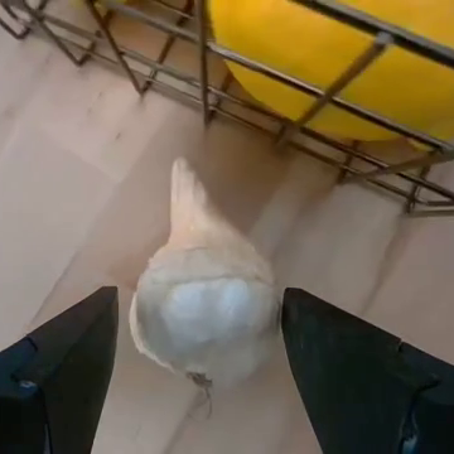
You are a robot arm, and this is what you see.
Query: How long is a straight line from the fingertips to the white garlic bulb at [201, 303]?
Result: I estimate 0.2 inches.
